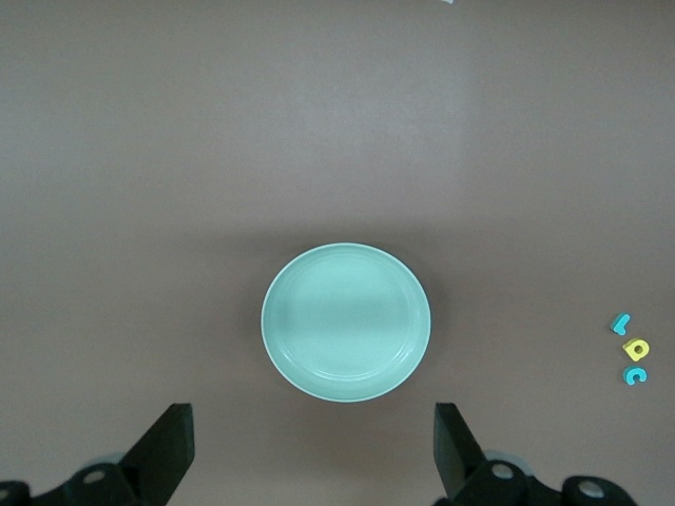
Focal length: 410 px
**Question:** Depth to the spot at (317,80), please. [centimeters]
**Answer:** 44.6

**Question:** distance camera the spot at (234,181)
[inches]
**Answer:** 18.5

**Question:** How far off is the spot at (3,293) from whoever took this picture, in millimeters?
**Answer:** 501

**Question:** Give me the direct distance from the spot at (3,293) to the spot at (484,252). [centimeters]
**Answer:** 58.9

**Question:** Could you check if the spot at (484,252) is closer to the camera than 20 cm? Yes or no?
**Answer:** no

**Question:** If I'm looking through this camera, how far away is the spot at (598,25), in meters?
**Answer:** 0.431

